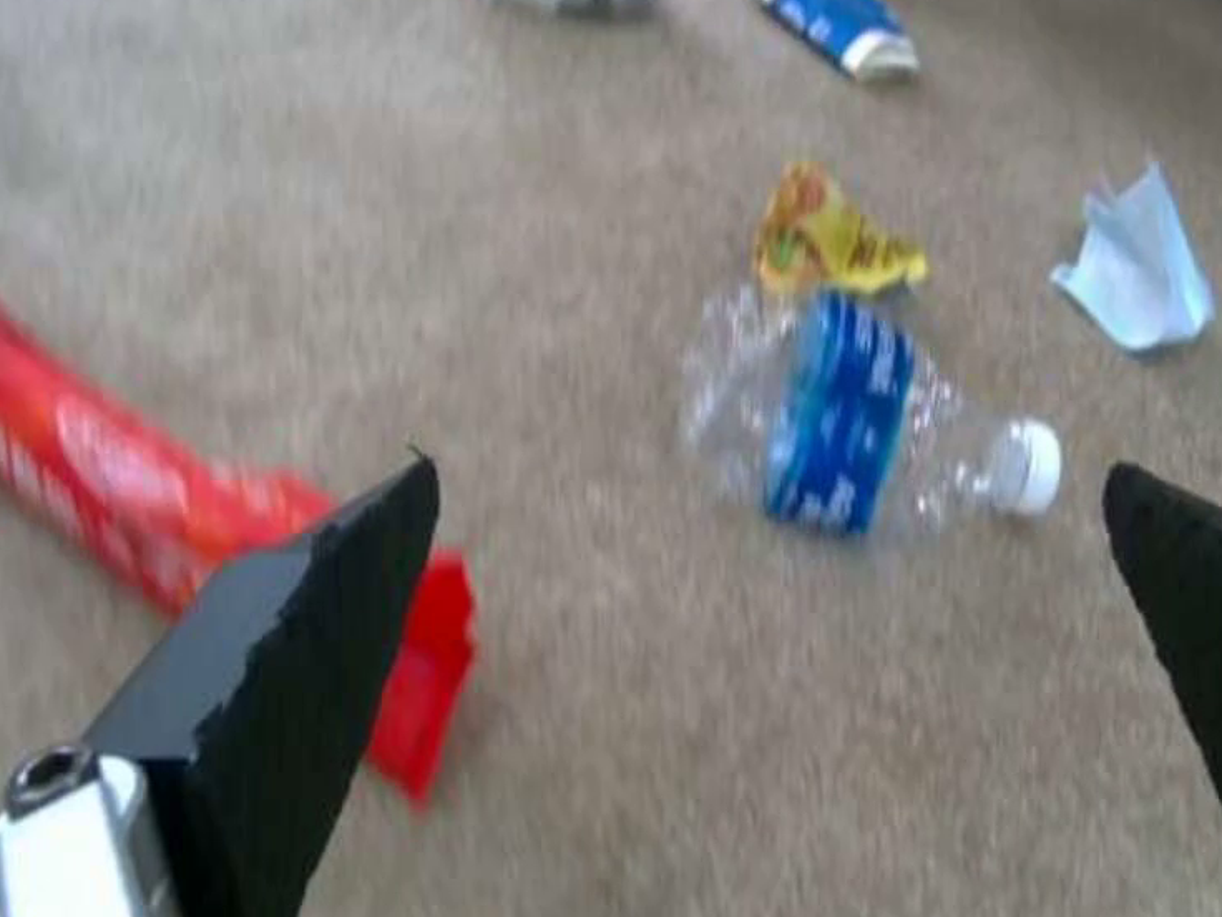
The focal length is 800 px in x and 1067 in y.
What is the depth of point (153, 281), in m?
0.332
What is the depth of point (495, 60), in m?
0.504
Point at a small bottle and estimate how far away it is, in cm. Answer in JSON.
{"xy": [860, 421], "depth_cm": 31.5}
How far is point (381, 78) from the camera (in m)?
0.461
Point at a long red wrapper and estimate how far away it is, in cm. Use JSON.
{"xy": [122, 470], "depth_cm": 23.6}
